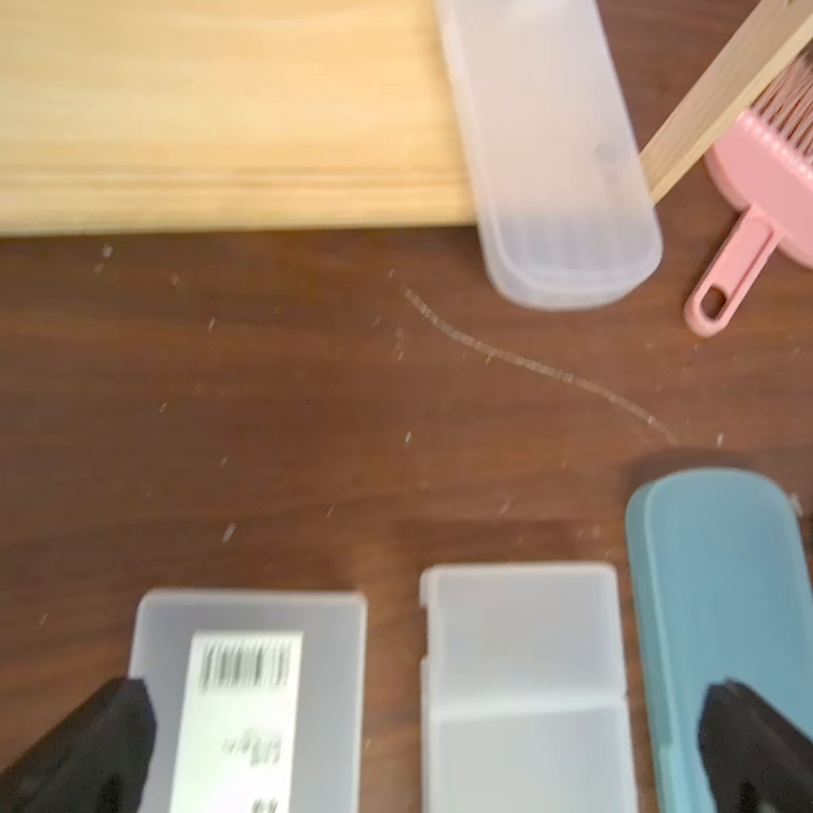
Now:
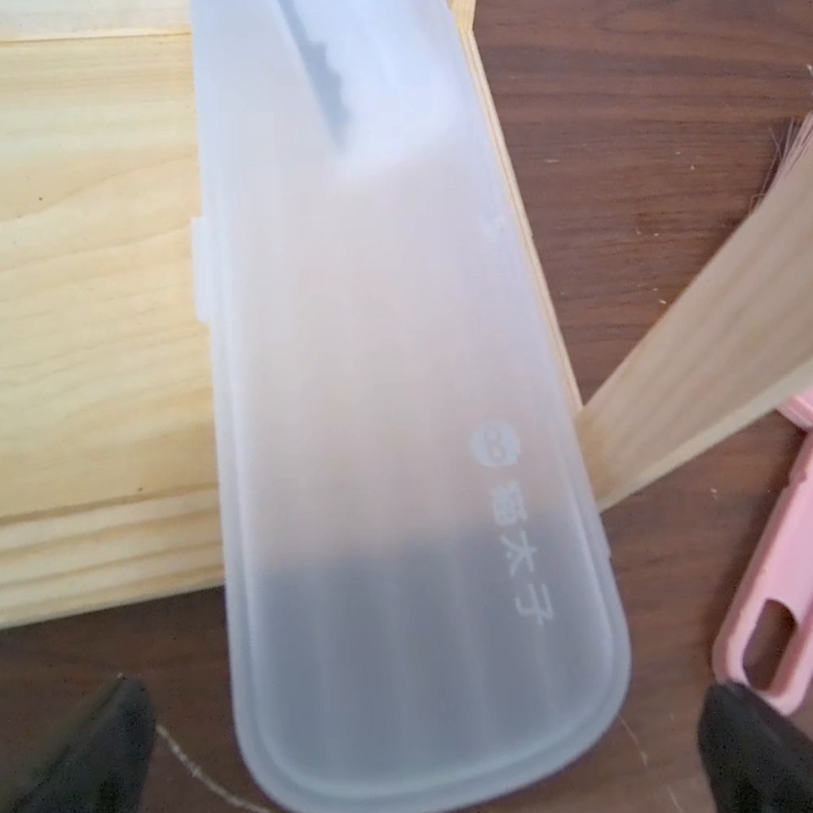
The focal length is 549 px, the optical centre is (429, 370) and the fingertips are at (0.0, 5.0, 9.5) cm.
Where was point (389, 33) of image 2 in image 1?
out of view
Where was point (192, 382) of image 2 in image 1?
[430, 120]
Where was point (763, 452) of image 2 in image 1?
[718, 219]
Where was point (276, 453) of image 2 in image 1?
[494, 150]
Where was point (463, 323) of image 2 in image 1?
[583, 102]
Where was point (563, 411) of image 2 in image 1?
[633, 149]
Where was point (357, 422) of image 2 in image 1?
[533, 140]
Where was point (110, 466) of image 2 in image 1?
[398, 155]
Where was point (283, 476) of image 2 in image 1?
[498, 161]
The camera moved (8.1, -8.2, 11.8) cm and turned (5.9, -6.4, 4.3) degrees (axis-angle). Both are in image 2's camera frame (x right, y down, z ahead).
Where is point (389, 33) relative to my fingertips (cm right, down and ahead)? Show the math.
Same point in image 1: out of view, so can't triangulate
Depth: about 15.8 cm
Right of the camera: about -1.2 cm
Down from the camera: about -9.1 cm
From the fingertips = (right, down, depth) - fingertips = (-1.2, -9.1, 15.8) - (0.0, 5.0, 9.5) = (-1.2, -14.1, 6.3) cm
Would the fingertips close on that exact spot? no
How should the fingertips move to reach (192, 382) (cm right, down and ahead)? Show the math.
Same point in image 1: (430, 120)
Lens distortion: small
Corrected for the turn = (430, 120) rotated by (-5.9, 6.4, -4.3) degrees = (474, 183)
Disparity in x = 474 - 192 = 282 px
Pixels from centre = 474 - 429 = 45 px
Depth = (focal length * move right - pixels from centre * move ahead) / disparity = (549 * 8.1 - 45 * 11.8) / 282 = (4446.9 - 531) / 282 = 3915.9 / 282 = 13.9 cm
Right of the camera = (x - centre x) * depth / focal length = (192 - 429) * 13.9 / 549 = -6.0 cm
Down from the camera = (y - centre y) * depth / focal length = (382 - 370) * 13.9 / 549 = 0.3 cm
From the fingertips = (right, down, depth) - fingertips = (-6.0, 0.3, 13.9) - (0.0, 5.0, 9.5) = (-6.0, -4.7, 4.4) cm
Would the fingertips close on that exact spot? no
